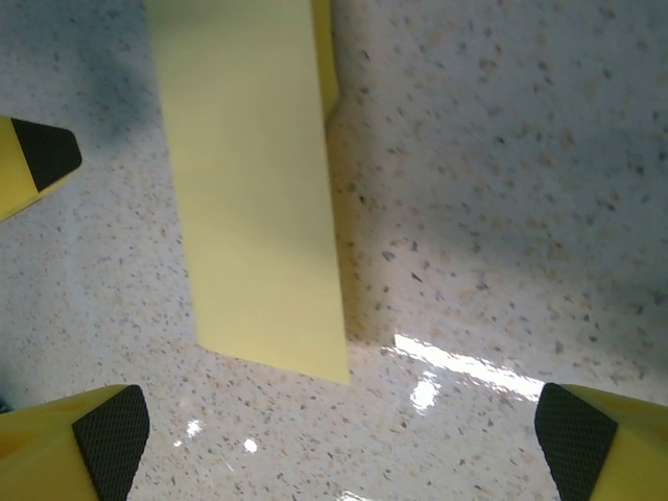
Can you tell how far the paper at (251,177) is from the camera?
around 157 millimetres
Determine the distance from the paper at (251,177) to the point at (354,397).
around 93 millimetres
Is the point at (603,232) further away from the camera than the point at (354,397)? (yes/no)
no
Can you tell how far the point at (395,411) is from the camera?
around 147 millimetres
what's the gap in depth from the point at (609,26) to the point at (275,219)
around 57 millimetres
